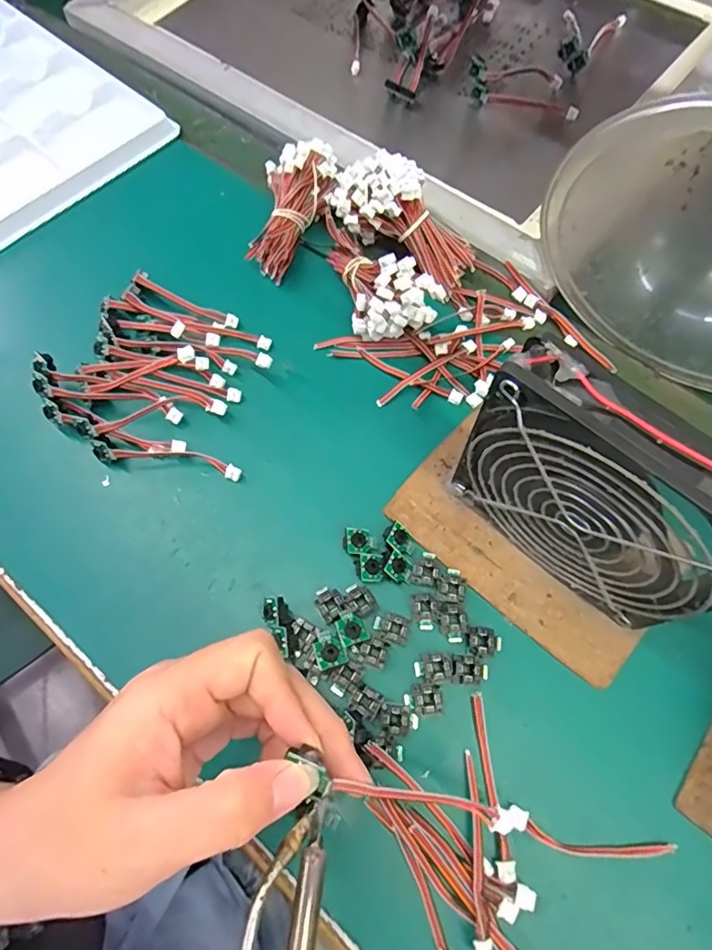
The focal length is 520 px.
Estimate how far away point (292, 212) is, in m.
0.350
